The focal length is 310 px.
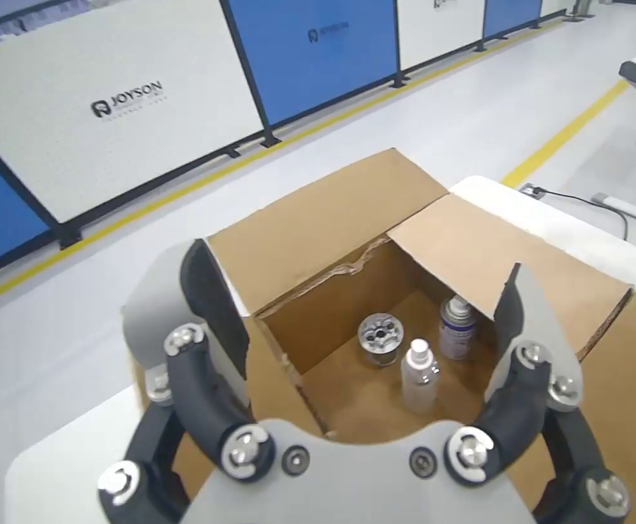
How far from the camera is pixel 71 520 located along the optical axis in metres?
0.390

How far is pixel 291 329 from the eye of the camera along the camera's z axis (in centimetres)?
38.2

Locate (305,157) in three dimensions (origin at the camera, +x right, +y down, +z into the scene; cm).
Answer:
(-8.3, -73.6, 213.8)

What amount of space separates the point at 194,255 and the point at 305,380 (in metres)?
0.372

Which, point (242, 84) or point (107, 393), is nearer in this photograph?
point (107, 393)

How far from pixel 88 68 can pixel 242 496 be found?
228.3 cm

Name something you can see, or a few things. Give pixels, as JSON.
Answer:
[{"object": "small clear white-capped bottle", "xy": [419, 380]}]

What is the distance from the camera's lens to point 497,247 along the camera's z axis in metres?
0.319

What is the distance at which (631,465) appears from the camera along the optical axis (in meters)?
0.162

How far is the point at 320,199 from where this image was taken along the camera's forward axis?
1.326ft

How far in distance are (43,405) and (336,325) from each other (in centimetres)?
144.7

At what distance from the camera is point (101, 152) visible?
74.48 inches

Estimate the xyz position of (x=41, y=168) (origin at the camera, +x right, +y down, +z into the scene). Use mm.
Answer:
(-1534, -517, 1775)

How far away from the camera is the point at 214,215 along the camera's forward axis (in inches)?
74.16

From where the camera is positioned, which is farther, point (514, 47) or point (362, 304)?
point (514, 47)

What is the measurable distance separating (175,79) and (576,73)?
3221 millimetres

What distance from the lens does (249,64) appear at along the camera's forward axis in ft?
6.743
